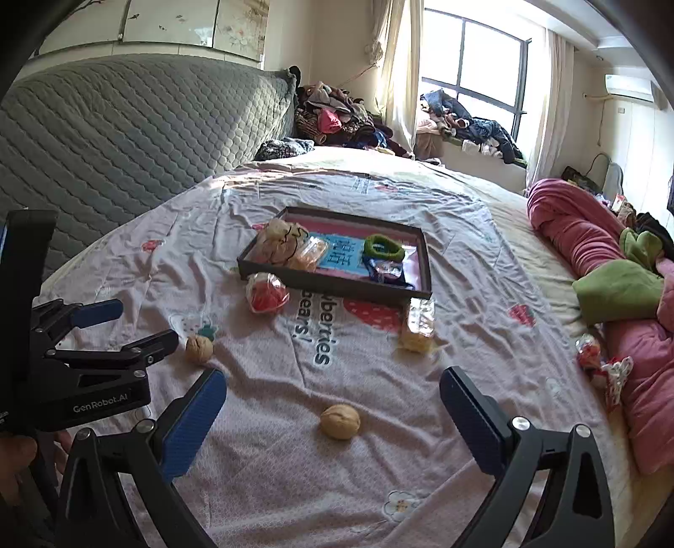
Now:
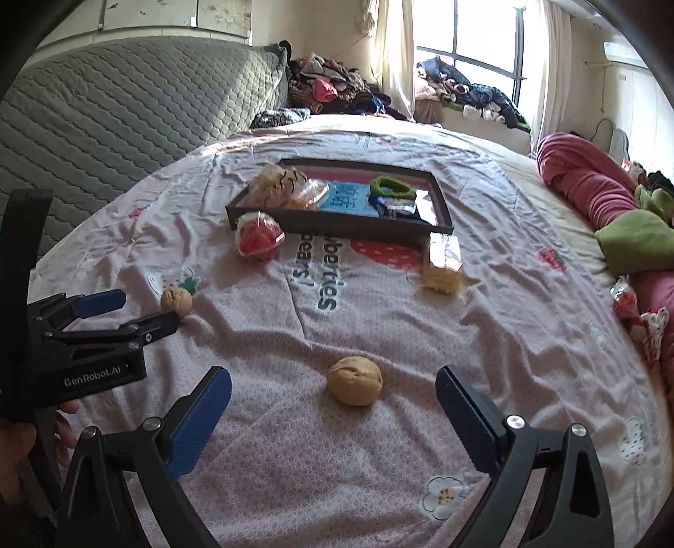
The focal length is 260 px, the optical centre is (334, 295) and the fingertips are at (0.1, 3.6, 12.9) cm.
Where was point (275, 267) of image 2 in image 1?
[281, 322]
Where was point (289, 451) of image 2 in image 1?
[293, 468]
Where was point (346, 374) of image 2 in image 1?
[334, 418]
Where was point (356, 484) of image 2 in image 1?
[338, 491]
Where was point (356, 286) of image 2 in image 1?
[345, 344]
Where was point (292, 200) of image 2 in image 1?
[296, 258]
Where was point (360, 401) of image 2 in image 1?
[343, 436]
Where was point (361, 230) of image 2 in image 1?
[353, 291]
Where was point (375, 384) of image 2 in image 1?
[355, 425]
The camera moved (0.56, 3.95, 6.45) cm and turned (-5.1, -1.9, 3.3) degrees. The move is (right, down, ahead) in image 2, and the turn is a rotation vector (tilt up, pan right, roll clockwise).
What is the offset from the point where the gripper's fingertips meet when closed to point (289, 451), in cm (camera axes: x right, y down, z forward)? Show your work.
Match in image 1: (293, 468)
Lens distortion: too large to triangulate
Estimated depth ≈ 13.0 cm
Right of the camera ≈ -2.6 cm
Down from the camera ≈ 9.1 cm
From the fingertips = (right, down, depth) − fingertips = (-2.6, 9.1, 13.0) − (0.1, 3.6, 12.9) = (-2.7, 5.5, 0.1) cm
Between the fingers? no
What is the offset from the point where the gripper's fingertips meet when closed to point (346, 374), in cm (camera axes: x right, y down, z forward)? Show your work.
Match in image 1: (334, 418)
Lens distortion: too large to triangulate
Estimated depth ≈ 15.1 cm
Right of the camera ≈ 0.7 cm
Down from the camera ≈ 4.8 cm
From the fingertips = (right, down, depth) − fingertips = (0.7, 4.8, 15.1) − (0.1, 3.6, 12.9) = (0.6, 1.2, 2.2) cm
Between the fingers? no
